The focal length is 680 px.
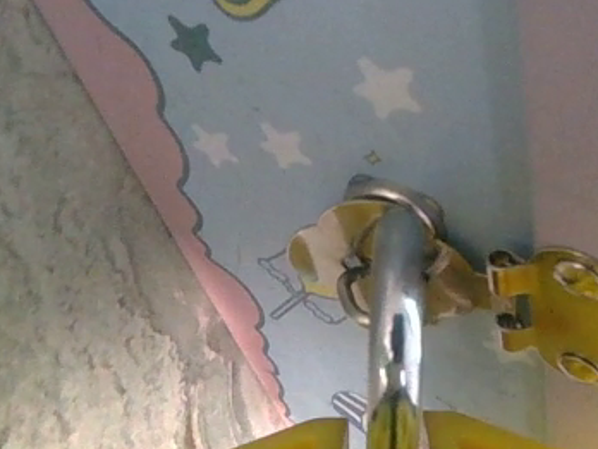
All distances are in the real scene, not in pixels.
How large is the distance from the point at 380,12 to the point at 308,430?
52 mm

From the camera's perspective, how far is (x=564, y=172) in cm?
6.1

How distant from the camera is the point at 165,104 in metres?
0.08

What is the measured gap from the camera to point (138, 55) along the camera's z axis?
0.08 metres

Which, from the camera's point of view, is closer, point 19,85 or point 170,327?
point 19,85

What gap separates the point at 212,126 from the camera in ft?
0.27

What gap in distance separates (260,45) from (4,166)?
0.04 metres

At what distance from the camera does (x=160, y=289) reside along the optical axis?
109 millimetres

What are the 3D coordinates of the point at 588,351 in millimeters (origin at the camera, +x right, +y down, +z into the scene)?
(35, 15, 79)

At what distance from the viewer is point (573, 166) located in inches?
2.36

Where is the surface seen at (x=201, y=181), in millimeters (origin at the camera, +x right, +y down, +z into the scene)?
(-13, -6, 94)

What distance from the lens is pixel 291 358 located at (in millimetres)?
122

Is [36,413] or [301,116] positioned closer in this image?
[301,116]

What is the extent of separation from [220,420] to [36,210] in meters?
0.06

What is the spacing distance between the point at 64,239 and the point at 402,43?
5.5 cm

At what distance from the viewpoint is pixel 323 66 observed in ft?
0.22

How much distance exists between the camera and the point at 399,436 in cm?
7.0

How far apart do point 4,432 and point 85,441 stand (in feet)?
0.05

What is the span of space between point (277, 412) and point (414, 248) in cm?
8.1

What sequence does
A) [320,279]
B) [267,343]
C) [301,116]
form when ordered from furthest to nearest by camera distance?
[267,343] > [320,279] > [301,116]

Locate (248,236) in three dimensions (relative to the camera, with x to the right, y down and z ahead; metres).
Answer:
(-0.007, 0.002, 0.099)

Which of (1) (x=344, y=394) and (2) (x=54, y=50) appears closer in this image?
(2) (x=54, y=50)

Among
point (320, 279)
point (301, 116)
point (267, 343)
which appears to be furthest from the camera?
point (267, 343)
